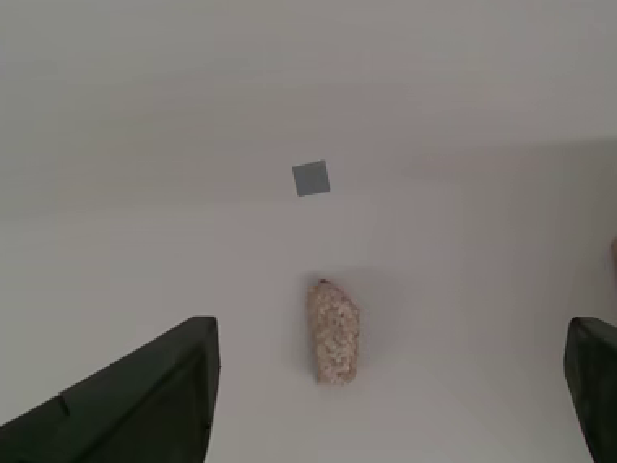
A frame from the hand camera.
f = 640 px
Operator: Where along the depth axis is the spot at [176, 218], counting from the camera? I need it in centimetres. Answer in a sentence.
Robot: In this image, the depth of the spot at [176, 218] is roughly 43.1 centimetres.
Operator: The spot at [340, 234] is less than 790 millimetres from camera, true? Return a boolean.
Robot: true
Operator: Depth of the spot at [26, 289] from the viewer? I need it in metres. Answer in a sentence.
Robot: The spot at [26, 289] is at a depth of 0.417 metres.
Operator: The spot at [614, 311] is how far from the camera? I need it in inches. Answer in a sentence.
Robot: Looking through the camera, the spot at [614, 311] is about 15.5 inches away.
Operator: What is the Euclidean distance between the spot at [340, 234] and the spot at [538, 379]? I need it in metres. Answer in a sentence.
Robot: The distance of the spot at [340, 234] from the spot at [538, 379] is about 0.153 metres.
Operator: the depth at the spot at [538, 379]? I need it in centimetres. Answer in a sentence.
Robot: Looking through the camera, the spot at [538, 379] is about 38.1 centimetres away.
